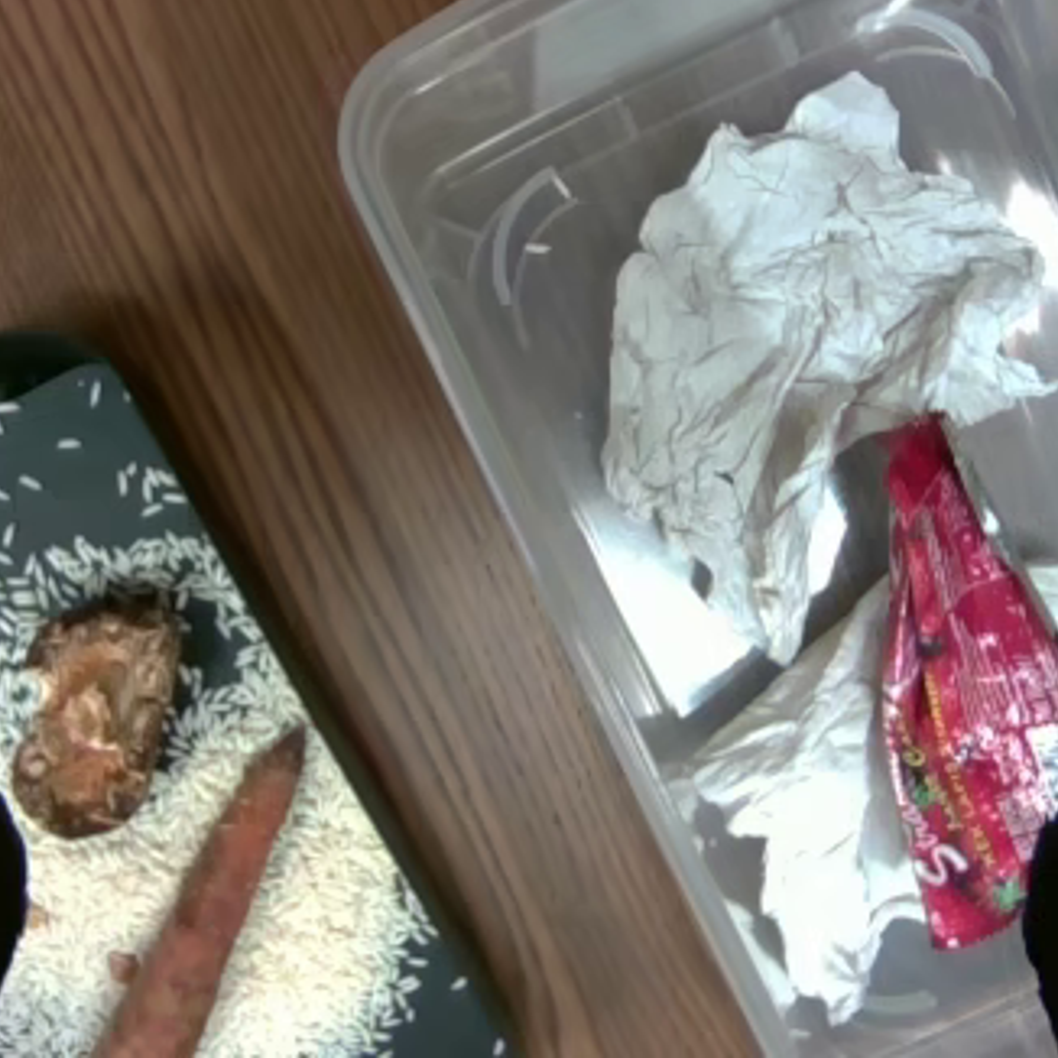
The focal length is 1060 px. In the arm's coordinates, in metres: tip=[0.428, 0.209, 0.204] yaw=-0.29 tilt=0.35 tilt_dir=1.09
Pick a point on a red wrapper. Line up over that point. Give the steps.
Red wrapper: at (1004, 751)
Going straight down, the gripper lands at: (476, 508)
Gap right in the picture ≈ 0.136 m
Gap up in the picture ≈ -0.057 m
Picture right, in the arm's axes = (cos(yaw), sin(yaw)) = (cos(-0.29), sin(-0.29)) = (0.958, -0.286)
Picture up, in the arm's axes = (-sin(yaw), cos(yaw)) = (0.286, 0.958)
Move = gap right × picture right + gap up × picture up = 0.136 × (0.958, -0.286) + (-0.057) × (0.286, 0.958) = (0.114, -0.094) m
Goal = tip + move = (0.428, 0.209) + (0.114, -0.094) = (0.542, 0.115) m
Length of the move = √(0.114² + (-0.094)²) = 0.148 m
Lined up already (within 0.02 m)? 0.148 ≥ 0.02, so no
